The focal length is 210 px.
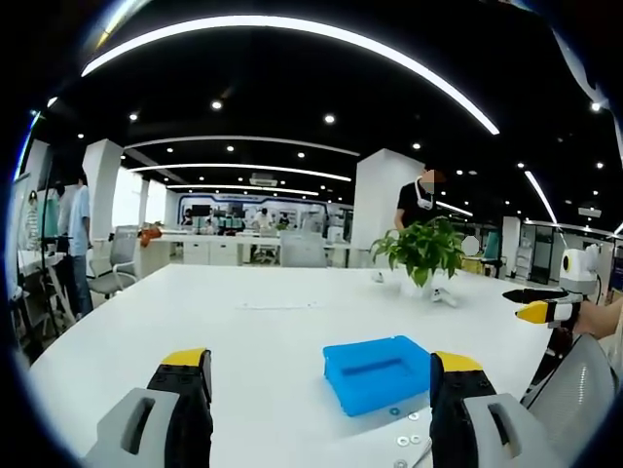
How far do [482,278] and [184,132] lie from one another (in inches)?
176.49

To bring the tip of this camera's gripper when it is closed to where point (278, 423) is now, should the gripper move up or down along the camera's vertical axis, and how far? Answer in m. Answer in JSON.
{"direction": "down", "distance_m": 0.155}

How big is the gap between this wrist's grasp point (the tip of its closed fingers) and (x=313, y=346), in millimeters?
310

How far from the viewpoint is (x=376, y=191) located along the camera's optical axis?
3061mm

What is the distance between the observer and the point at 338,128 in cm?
279.9

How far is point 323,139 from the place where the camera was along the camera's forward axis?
127.15 inches

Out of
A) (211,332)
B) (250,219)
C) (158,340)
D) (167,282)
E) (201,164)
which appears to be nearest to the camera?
(158,340)

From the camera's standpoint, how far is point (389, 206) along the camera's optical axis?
115.49 inches

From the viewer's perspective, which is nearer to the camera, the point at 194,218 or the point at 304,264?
the point at 304,264

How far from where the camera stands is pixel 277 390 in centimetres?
25.5

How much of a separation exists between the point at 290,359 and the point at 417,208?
62.06 inches

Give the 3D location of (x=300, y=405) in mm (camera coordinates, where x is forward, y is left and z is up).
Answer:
(231, 32, -210)

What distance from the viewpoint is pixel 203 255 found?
2272mm

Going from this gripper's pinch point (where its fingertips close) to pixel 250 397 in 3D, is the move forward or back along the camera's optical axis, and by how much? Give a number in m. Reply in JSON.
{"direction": "forward", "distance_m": 0.114}

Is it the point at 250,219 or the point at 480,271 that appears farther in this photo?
the point at 250,219

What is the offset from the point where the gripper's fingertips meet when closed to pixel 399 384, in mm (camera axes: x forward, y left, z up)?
(107, -99, -116)

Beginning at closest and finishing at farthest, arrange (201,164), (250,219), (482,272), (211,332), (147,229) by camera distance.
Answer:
(211,332), (482,272), (147,229), (201,164), (250,219)

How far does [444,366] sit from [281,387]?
0.880ft

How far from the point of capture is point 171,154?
332.2cm

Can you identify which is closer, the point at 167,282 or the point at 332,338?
the point at 332,338

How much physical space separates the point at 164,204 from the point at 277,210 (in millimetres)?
3835

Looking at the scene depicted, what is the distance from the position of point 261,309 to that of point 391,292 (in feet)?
1.754

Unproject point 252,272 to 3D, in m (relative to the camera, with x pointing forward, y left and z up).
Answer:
(0.977, 0.351, -0.090)

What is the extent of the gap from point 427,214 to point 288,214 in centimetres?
414.2

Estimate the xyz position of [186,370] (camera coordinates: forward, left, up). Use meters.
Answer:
(0.065, 0.061, -0.051)

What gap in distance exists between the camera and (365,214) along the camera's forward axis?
3326 mm

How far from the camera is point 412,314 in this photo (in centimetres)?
59.4
